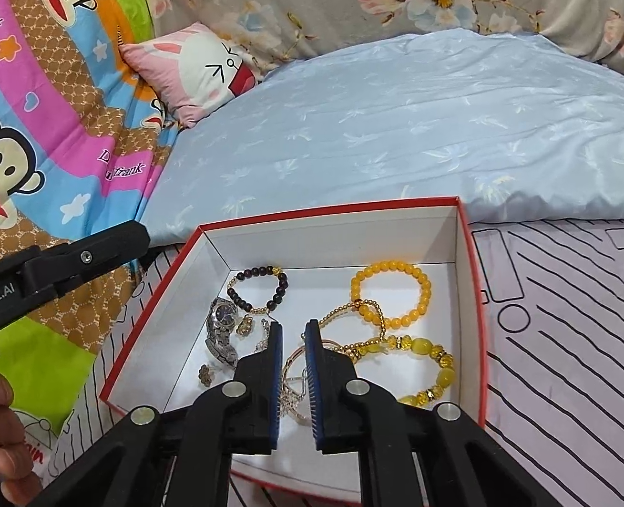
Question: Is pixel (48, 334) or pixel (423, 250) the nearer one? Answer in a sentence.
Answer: Between pixel (48, 334) and pixel (423, 250), the one that comes first in depth is pixel (423, 250).

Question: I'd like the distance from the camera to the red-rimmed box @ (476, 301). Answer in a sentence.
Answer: The distance from the camera to the red-rimmed box @ (476, 301) is 13.2 cm.

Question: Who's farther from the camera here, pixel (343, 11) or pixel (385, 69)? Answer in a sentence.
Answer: Depth comparison of pixel (343, 11) and pixel (385, 69): the farther is pixel (343, 11).

